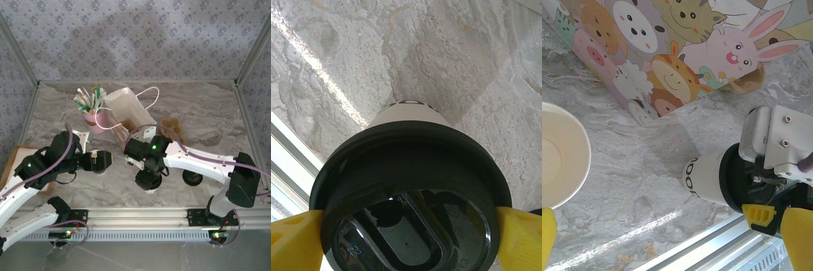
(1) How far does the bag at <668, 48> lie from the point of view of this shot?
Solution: 19.5 cm
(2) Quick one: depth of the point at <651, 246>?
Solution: 31.9 cm
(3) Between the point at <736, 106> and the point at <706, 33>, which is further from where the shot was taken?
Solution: The point at <736, 106>
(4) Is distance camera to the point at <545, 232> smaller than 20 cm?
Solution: Yes
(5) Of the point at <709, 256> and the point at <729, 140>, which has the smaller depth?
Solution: The point at <709, 256>
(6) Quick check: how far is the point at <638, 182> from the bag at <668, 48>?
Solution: 19.7 cm
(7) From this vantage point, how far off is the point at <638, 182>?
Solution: 32.3 cm
